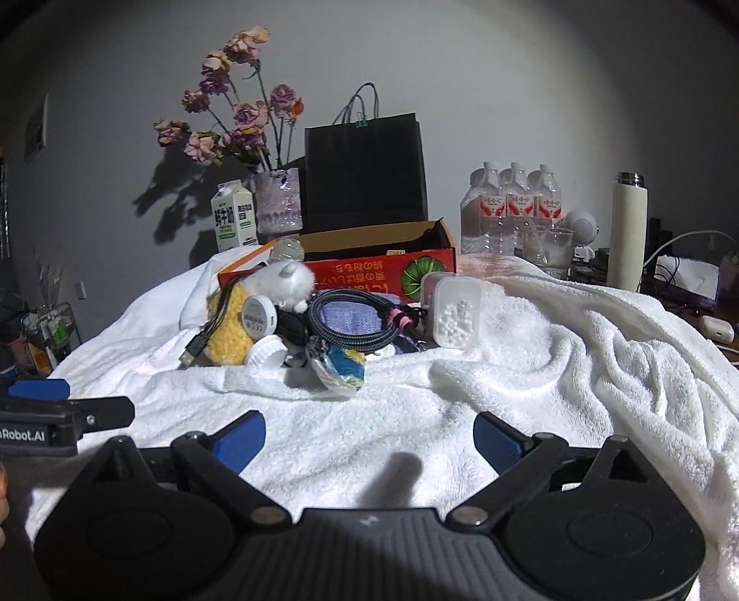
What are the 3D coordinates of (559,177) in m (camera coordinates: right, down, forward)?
(0.420, -0.350, 0.630)

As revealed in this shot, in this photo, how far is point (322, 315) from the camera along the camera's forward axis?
12.90 inches

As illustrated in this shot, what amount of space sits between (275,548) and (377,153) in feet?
2.33

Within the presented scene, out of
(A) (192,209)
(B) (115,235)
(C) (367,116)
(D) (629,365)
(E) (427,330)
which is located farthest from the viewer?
(B) (115,235)

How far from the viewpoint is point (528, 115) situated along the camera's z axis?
593 mm

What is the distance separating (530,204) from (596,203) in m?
0.18

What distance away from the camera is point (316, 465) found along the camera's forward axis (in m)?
0.20

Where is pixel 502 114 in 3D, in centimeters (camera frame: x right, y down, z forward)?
(29.0, -48.5, 60.9)

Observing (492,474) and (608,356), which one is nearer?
(492,474)

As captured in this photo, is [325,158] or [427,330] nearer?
[427,330]

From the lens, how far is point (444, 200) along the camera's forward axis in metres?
0.73

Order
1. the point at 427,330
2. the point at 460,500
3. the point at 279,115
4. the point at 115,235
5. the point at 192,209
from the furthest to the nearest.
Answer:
the point at 115,235, the point at 192,209, the point at 279,115, the point at 427,330, the point at 460,500

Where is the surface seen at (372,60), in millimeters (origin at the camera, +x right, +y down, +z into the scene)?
(3, -641, 622)

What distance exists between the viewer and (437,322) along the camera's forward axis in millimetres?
301

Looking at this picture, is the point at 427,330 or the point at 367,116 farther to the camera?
the point at 367,116

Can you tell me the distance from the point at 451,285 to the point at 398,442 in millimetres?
145

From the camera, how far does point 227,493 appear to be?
2.39 inches

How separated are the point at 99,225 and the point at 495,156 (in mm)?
1463

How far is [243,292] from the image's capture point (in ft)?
1.08

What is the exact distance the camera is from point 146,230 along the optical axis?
38.95 inches

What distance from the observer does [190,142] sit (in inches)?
22.65

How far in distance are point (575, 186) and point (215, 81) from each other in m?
0.80

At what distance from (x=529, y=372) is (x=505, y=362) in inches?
1.01
